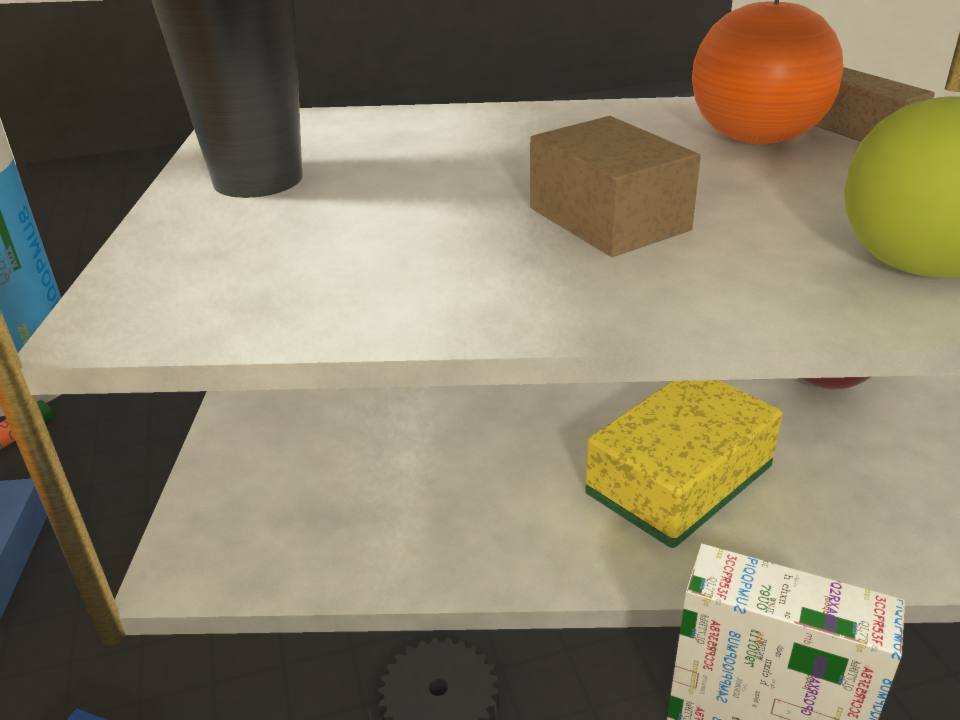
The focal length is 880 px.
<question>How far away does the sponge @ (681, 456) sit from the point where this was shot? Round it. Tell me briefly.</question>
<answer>The sponge @ (681, 456) lies at roughly 45cm from the camera.</answer>
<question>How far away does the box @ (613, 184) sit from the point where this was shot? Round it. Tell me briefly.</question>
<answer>The box @ (613, 184) lies at roughly 39cm from the camera.</answer>
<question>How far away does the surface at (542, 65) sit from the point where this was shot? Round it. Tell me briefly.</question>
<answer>The surface at (542, 65) lies at roughly 108cm from the camera.</answer>
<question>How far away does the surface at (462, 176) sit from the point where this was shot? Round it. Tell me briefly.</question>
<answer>The surface at (462, 176) lies at roughly 49cm from the camera.</answer>
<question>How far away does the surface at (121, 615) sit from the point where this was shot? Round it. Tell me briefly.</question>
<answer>The surface at (121, 615) lies at roughly 43cm from the camera.</answer>
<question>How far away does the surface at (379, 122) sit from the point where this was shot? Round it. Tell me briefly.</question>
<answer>The surface at (379, 122) lies at roughly 57cm from the camera.</answer>
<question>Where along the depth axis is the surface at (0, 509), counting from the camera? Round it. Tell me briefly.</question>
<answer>In this image, the depth of the surface at (0, 509) is roughly 47cm.</answer>
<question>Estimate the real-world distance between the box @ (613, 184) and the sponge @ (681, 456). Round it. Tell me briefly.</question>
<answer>Going straight from the box @ (613, 184) to the sponge @ (681, 456) covers 15cm.</answer>
